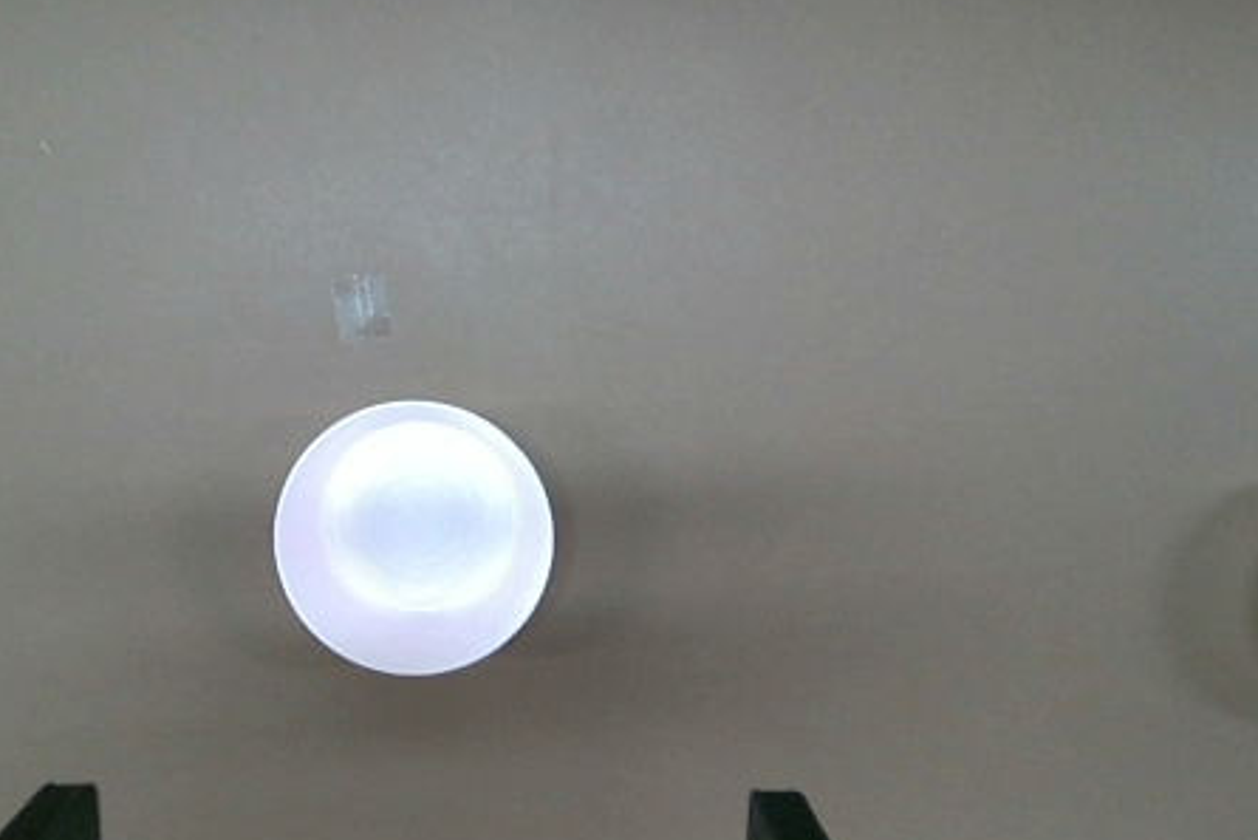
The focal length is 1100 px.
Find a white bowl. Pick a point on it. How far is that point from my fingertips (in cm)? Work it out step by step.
Where the fingertips would meet: pixel (429, 811), depth ≈ 16.4 cm
White bowl: pixel (411, 513), depth ≈ 51.4 cm
Ahead = object depth - fingertip depth = 51.4 - 16.4 = 35.0 cm
Right of the fingertips ≈ -3.0 cm
Down from the fingertips ≈ -0.8 cm
Straight-line distance = √(ahead² + right² + down²) = √(35.0² + (-3.0)² + (-0.8)²) = 35.1 cm
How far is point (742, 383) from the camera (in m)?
0.51
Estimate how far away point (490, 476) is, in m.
0.51
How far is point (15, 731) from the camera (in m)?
0.52
